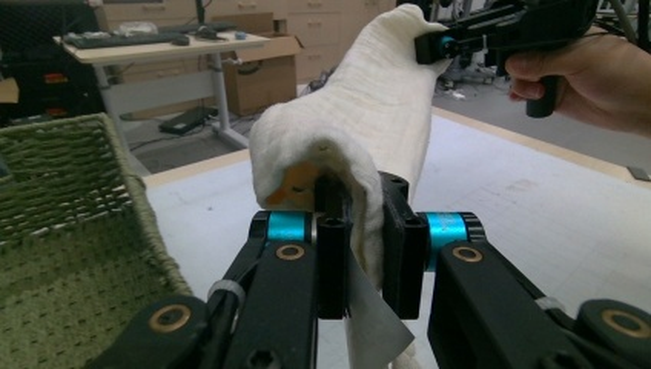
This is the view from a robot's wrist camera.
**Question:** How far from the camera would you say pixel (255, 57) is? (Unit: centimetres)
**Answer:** The range from the camera to pixel (255, 57) is 229 cm.

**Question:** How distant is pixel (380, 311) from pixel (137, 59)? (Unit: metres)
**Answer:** Straight-line distance, pixel (137, 59) to pixel (380, 311): 1.47 m.

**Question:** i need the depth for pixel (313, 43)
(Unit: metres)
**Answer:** The distance from the camera to pixel (313, 43) is 2.86 m.

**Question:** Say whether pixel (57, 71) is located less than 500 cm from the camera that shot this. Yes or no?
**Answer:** Yes.

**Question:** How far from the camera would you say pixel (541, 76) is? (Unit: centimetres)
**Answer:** Along the camera's viewing axis, pixel (541, 76) is 29 cm out.

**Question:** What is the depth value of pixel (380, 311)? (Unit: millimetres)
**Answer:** Pixel (380, 311) has a depth from the camera of 81 mm.

